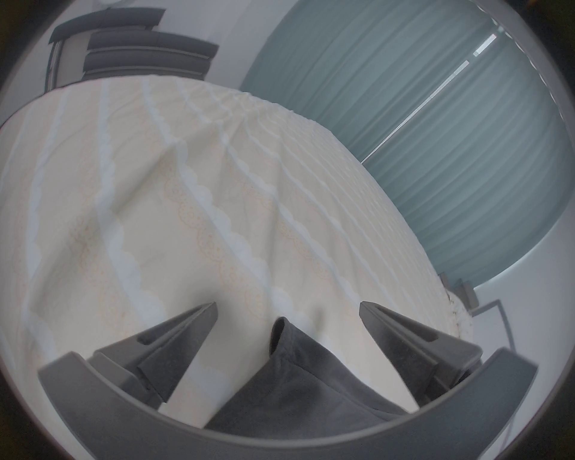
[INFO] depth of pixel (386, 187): 112.3 centimeters.
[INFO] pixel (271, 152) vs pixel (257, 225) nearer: Pixel (257, 225).
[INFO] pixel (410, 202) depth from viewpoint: 105.4 centimeters.
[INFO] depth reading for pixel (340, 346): 12.5 centimeters.
